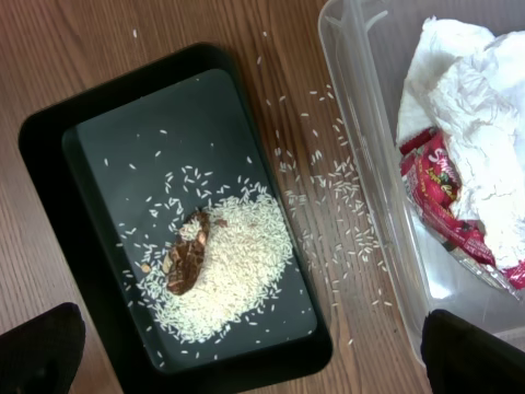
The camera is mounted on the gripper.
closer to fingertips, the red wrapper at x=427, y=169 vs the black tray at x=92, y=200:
The red wrapper
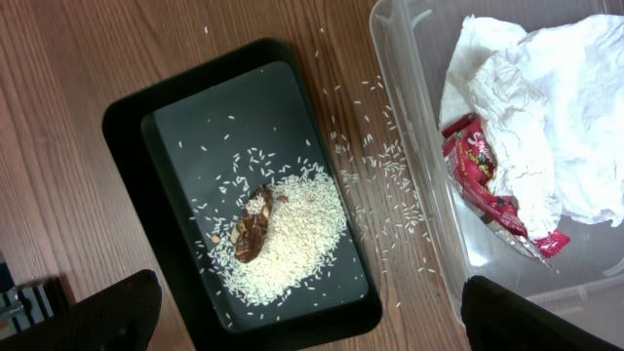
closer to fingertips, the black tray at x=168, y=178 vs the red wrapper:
The red wrapper
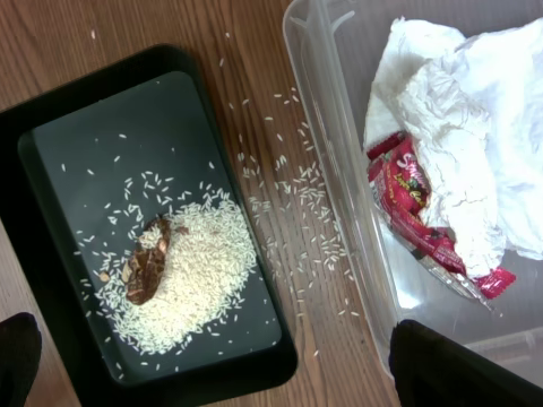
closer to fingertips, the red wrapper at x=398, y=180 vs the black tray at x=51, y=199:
The red wrapper
